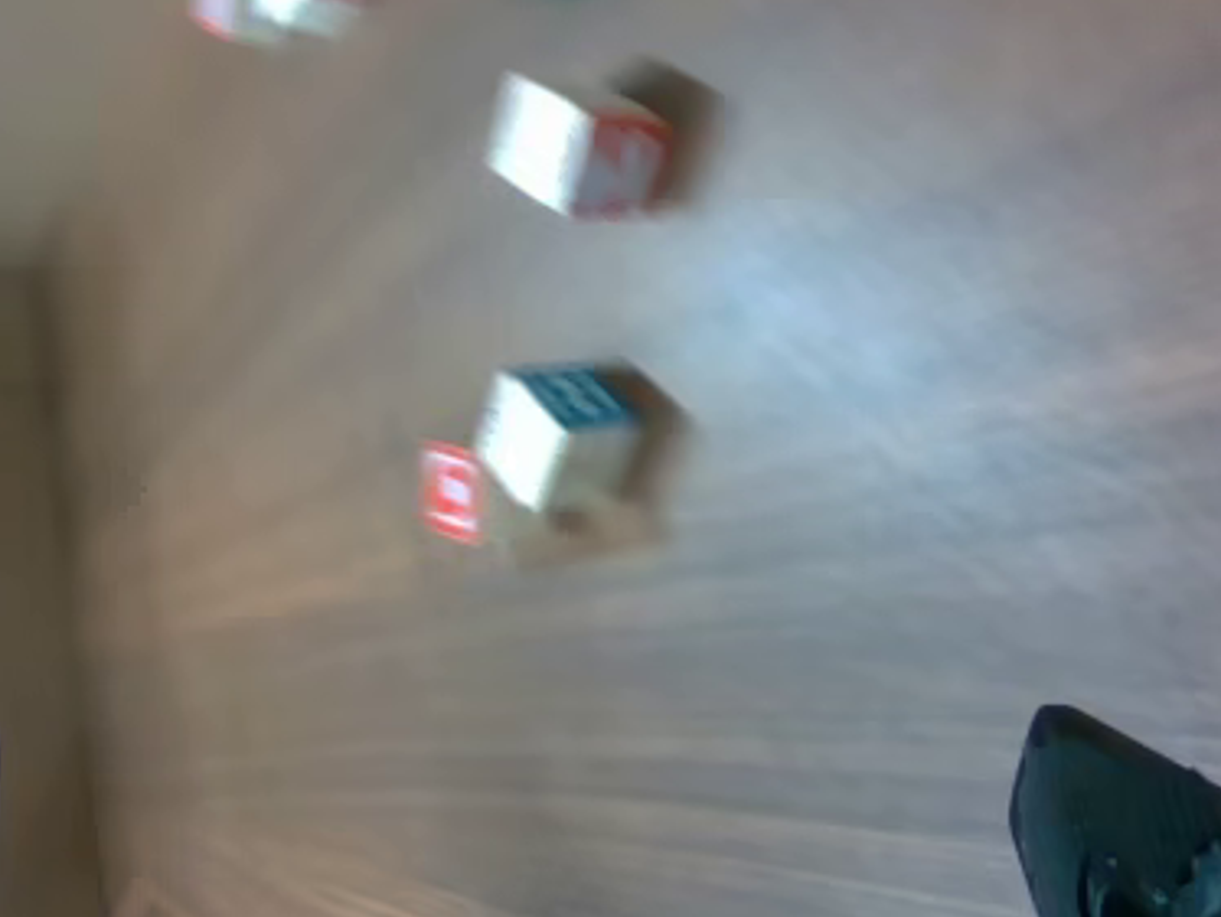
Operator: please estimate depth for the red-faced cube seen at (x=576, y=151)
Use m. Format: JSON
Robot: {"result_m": 0.284}
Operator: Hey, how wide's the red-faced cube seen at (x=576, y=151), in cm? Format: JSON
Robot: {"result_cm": 3.2}
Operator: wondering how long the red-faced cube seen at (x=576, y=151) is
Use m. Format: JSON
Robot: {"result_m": 0.049}
